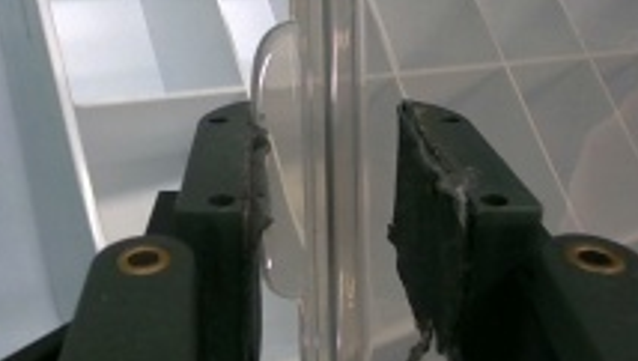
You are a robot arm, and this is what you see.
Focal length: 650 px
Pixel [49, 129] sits 16.0 cm from the camera.
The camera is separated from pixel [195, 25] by 21.7 cm.
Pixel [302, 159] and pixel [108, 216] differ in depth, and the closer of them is pixel [302, 159].
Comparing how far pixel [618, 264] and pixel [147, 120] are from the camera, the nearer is pixel [618, 264].
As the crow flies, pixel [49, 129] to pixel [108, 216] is 6.5 cm.
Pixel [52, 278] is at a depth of 19.9 cm.
